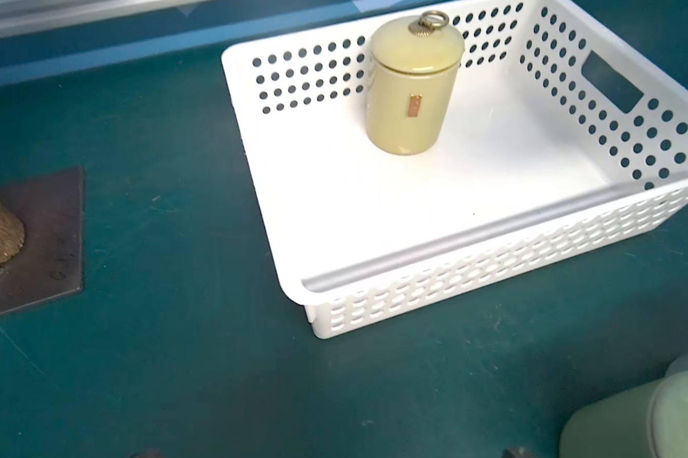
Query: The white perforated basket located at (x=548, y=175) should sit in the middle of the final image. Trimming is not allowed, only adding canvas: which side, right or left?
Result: right
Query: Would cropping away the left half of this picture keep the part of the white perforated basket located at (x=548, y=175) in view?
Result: yes
